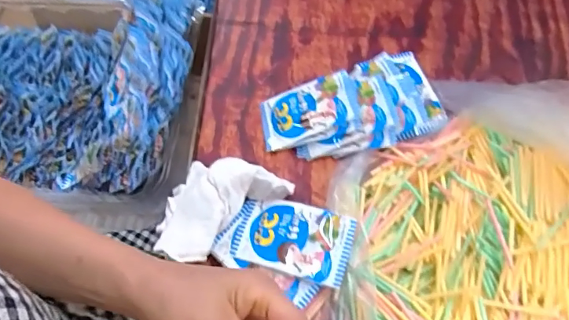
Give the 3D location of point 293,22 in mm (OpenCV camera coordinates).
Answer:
(12, -176, 567)

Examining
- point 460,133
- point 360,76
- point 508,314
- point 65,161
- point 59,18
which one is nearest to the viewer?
point 508,314

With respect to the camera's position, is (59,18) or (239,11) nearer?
(239,11)

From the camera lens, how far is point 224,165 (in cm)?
43.0

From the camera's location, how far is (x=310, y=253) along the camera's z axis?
15.74 inches

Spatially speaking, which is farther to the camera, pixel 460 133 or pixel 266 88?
pixel 266 88

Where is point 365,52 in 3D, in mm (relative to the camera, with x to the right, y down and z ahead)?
(99, -133, 546)

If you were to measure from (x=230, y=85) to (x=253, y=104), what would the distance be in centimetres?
4.1

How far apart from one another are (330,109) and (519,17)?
308 millimetres

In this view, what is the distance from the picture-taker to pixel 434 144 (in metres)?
0.449

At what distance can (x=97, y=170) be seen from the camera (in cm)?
54.0

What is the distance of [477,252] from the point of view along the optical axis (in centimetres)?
38.0

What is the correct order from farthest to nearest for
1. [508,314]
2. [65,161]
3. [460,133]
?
1. [65,161]
2. [460,133]
3. [508,314]

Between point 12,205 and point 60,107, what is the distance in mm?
357

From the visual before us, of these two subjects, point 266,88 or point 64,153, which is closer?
point 266,88

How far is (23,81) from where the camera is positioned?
2.231 ft

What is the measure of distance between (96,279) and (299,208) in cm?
18.6

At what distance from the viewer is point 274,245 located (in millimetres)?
404

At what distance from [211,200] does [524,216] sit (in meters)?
0.277

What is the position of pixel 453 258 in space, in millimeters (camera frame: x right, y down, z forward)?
(149, 87, 391)

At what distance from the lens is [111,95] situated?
2.114 ft

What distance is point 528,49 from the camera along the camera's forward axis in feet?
1.797

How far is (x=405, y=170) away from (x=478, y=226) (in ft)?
0.272
